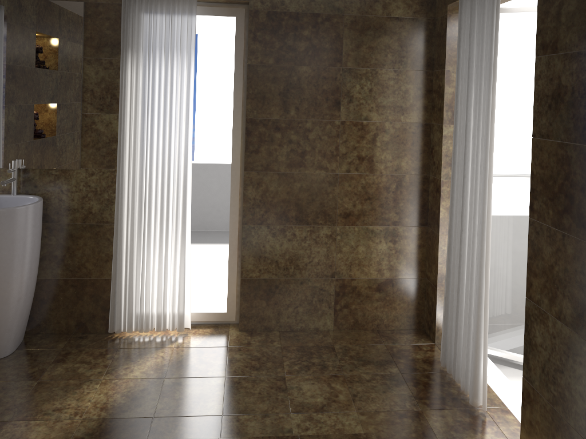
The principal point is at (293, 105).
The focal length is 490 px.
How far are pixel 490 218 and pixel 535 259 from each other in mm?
376

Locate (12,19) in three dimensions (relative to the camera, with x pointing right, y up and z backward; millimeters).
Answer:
(-1770, 544, -3119)

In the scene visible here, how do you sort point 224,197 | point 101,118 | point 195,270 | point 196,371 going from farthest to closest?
point 224,197 → point 195,270 → point 101,118 → point 196,371

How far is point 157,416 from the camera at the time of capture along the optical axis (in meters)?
2.40

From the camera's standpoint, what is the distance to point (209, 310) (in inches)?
145

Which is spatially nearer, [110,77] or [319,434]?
[319,434]

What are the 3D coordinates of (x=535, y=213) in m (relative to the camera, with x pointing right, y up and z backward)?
(1.06, -0.47, -2.15)

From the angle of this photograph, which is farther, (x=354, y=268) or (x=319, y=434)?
(x=354, y=268)

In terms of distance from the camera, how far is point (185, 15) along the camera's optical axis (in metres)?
3.21

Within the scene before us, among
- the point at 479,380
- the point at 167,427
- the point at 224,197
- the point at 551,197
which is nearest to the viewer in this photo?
the point at 551,197

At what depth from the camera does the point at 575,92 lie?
191 cm

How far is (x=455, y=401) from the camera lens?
8.53 ft

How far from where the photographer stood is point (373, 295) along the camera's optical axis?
3.38 m

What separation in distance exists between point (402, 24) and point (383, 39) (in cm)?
16

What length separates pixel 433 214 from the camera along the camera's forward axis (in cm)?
331

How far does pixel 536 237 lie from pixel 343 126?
1.46m

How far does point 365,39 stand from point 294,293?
178 cm

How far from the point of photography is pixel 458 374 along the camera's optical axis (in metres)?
2.73

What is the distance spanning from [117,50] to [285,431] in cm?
235

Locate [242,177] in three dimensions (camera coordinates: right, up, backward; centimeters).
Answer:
(-34, -49, -340)

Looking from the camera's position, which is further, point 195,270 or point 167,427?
point 195,270

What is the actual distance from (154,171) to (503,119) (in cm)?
225

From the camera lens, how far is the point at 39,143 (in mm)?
3148
